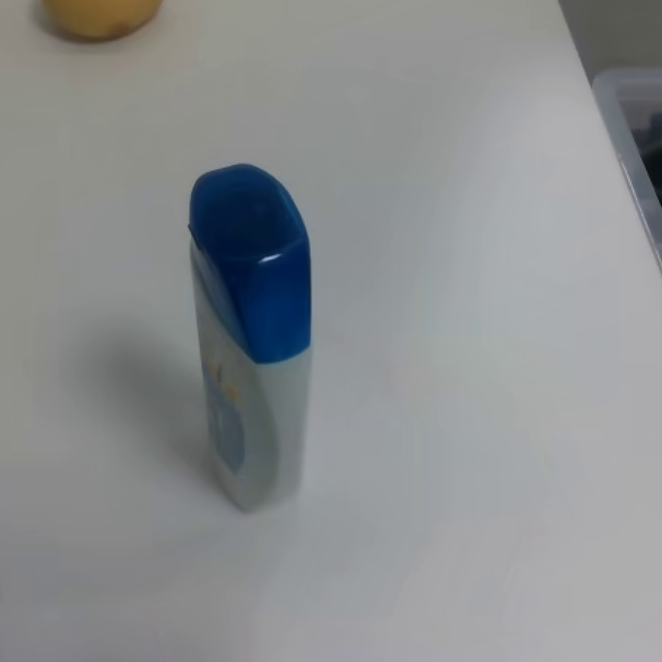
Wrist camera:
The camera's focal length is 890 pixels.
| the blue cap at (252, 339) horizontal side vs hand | left |
